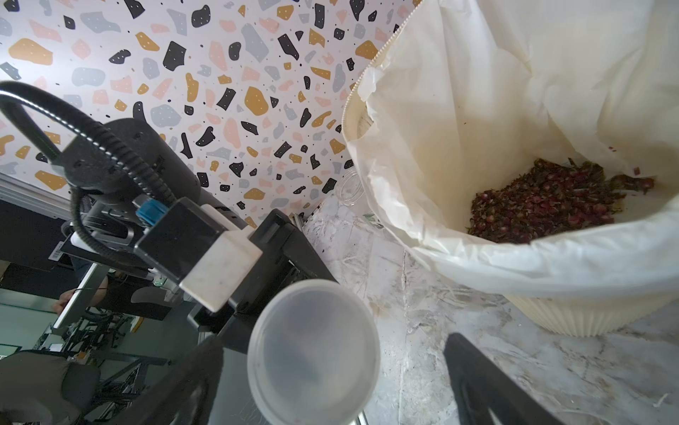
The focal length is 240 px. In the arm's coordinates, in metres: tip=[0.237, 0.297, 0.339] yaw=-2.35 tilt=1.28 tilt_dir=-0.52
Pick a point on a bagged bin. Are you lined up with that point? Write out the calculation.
Bagged bin: pixel (587, 317)
Where the gripper would land if lowered straight down: (514, 407)
Offset right in the image ≈ 0.096 m
Offset up in the image ≈ 0.047 m
Image right, in the arm's axes = (cos(yaw), sin(yaw)) = (cos(-2.35), sin(-2.35)) = (-0.703, -0.711)
Image up, in the arm's axes = (-sin(yaw), cos(yaw)) = (0.711, -0.703)
Move = offset right × image right + offset up × image up = 0.096 × (-0.703, -0.711) + 0.047 × (0.711, -0.703) = (-0.034, -0.101) m
Goal = tip + move = (0.237, 0.297) + (-0.034, -0.101) = (0.203, 0.196) m
Length of the move = √((-0.034)² + (-0.101)²) = 0.107 m
Lined up (within 0.02 m)? 0.107 ≥ 0.02, so no
